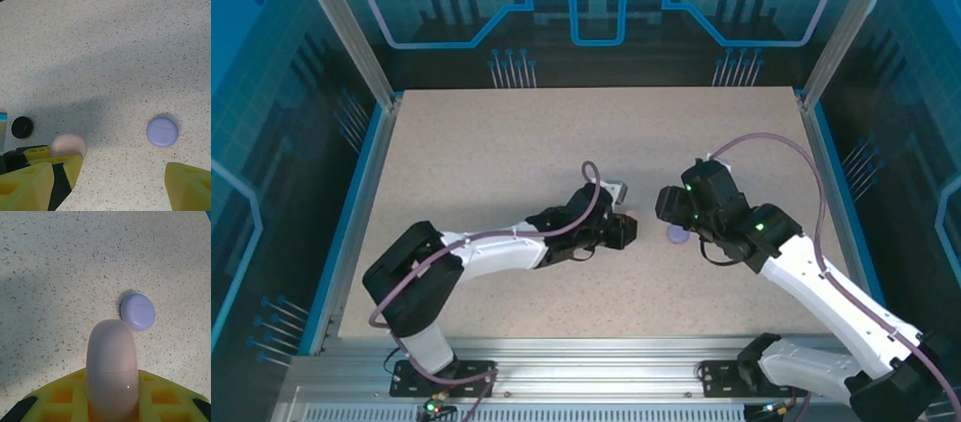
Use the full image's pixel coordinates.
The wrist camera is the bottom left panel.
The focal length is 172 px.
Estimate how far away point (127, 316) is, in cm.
20.8
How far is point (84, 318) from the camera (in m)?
0.194
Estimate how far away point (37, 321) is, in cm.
16.8
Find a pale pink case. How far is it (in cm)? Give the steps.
Position in the image: (112, 365)
Edge pixels: (85, 372), (137, 368)
Size in the image = √((137 − 85)² + (372 − 368)²) = 52 px
True size ≈ 1.9 cm
Depth = focal length × true size ÷ size in the image = 172 × 1.9 ÷ 52 = 6.3 cm
